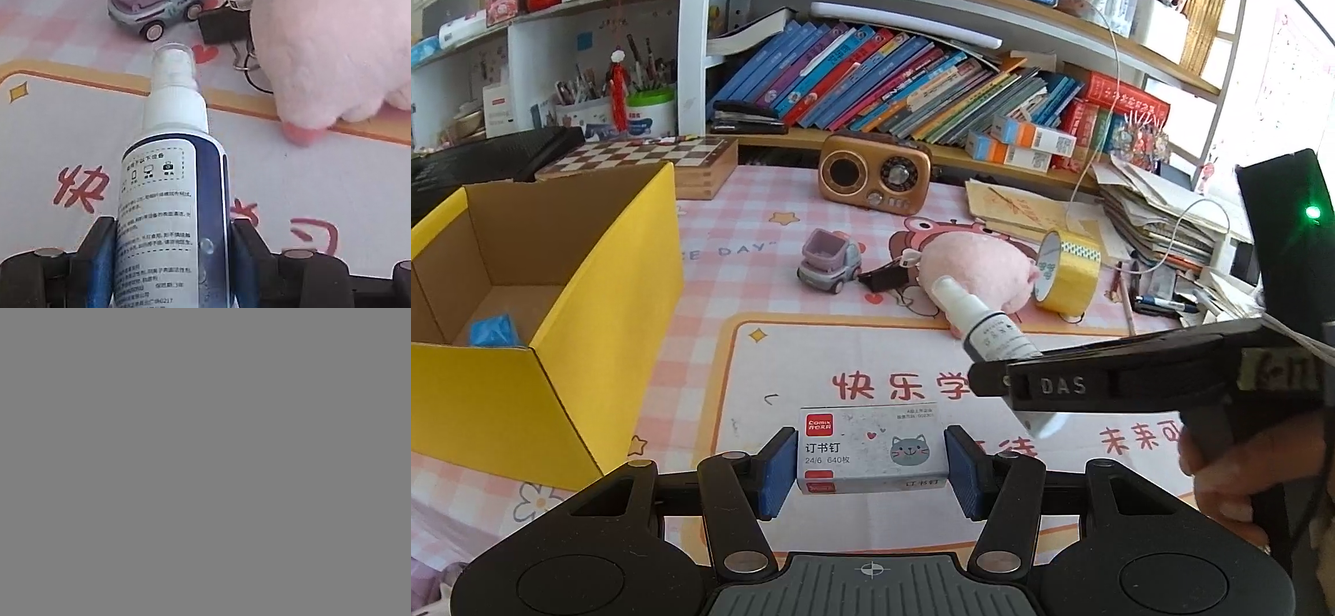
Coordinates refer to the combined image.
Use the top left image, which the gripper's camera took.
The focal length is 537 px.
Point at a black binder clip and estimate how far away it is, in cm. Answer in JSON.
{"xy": [223, 23], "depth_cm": 30.8}
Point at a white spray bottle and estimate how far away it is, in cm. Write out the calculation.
Pixel: (172, 200)
Endpoints: (117, 211), (229, 211)
Size in pixels = 229 − 117 = 112 px
True size ≈ 2.9 cm
Distance from the camera = focal length × true size ÷ size in pixels = 537 × 2.9 ÷ 112 = 13.9 cm
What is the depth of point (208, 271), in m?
0.119
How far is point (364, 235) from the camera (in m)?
0.217
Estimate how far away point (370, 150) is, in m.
0.247
